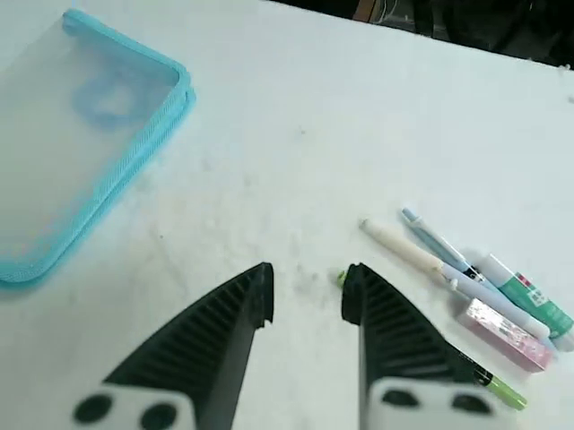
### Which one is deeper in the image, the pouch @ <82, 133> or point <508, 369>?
pouch @ <82, 133>

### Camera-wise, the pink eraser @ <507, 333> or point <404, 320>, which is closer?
point <404, 320>

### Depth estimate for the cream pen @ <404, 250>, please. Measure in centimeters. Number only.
30.5

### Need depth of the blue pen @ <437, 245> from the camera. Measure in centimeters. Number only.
31.5

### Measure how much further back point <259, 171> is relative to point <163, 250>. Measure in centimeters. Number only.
4.6

